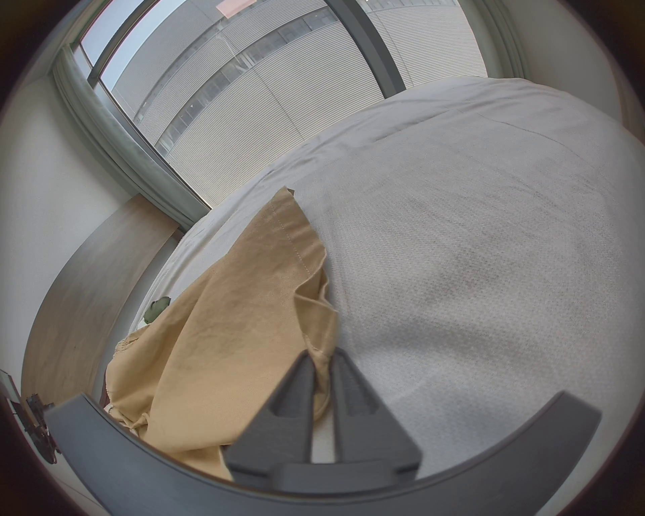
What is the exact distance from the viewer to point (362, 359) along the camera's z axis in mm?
75

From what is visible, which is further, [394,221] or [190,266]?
[190,266]

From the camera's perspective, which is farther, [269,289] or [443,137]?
[443,137]

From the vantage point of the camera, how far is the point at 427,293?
0.077 metres

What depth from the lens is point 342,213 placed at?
0.531ft

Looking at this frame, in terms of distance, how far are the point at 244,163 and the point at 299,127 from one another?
0.389m

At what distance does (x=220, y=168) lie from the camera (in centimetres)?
92.0

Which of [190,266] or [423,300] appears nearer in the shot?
[423,300]

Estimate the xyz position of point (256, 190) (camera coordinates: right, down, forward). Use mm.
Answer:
(-191, -198, 469)

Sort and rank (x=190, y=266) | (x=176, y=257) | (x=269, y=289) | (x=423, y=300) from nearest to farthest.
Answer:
(x=423, y=300)
(x=269, y=289)
(x=190, y=266)
(x=176, y=257)

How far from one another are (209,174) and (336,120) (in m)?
0.840

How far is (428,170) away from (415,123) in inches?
7.16

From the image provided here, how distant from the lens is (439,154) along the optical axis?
141 millimetres

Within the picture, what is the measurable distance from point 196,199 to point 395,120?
117.3 cm

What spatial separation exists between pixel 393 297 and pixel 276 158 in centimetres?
108.2

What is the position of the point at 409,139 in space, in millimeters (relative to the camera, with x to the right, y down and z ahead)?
(120, -162, 194)

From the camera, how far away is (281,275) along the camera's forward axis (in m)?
0.117

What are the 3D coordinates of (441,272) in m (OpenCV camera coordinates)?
(0.062, 0.007, 0.079)

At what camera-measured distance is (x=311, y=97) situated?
0.732 meters

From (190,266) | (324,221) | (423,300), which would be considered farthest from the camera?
(190,266)

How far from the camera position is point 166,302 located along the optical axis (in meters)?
0.297

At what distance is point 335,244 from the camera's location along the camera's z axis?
0.139 meters

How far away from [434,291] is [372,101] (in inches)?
45.19
